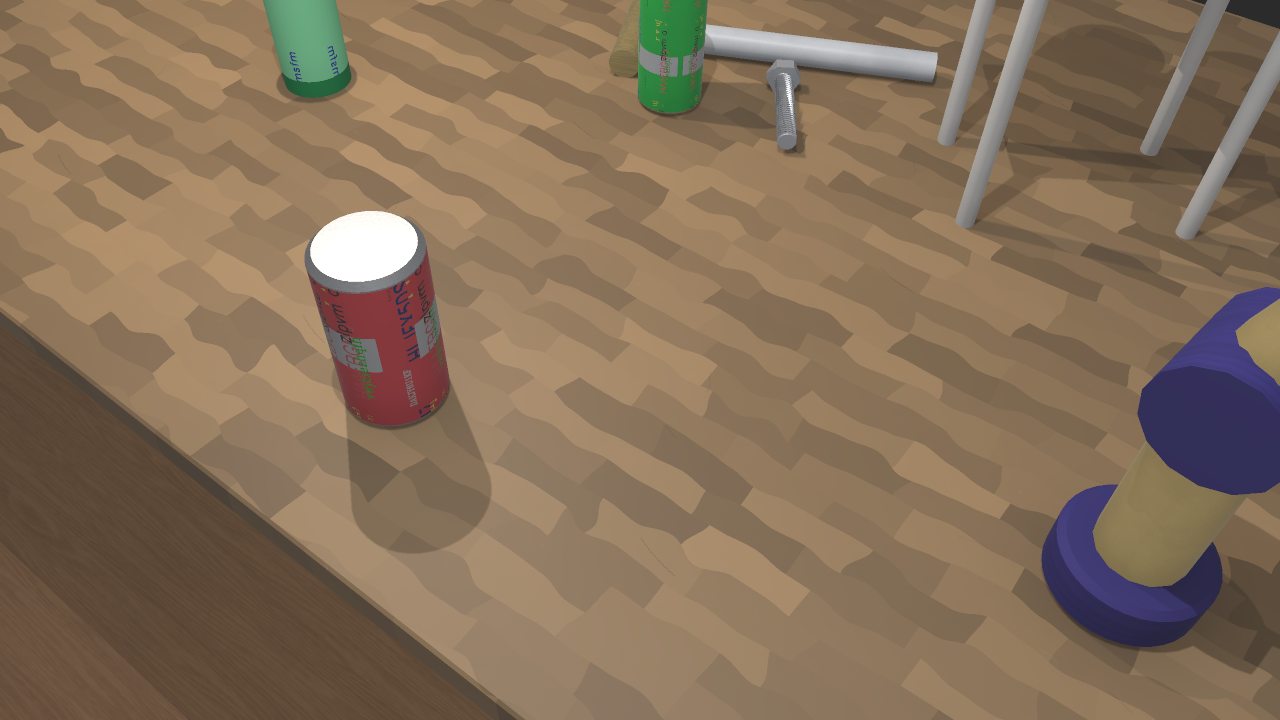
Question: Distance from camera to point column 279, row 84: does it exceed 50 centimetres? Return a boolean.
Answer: True

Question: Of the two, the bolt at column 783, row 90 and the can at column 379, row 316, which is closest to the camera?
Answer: That's the can.

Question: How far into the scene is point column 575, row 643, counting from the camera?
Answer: The depth is 55.4 centimetres.

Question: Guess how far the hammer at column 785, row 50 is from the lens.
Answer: About 90.9 centimetres.

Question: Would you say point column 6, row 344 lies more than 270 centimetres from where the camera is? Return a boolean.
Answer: False

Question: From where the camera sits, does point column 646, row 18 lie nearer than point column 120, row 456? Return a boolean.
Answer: True

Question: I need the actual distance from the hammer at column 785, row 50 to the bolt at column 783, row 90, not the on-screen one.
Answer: ~6.2 centimetres

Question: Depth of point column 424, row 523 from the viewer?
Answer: The depth is 60.2 centimetres.

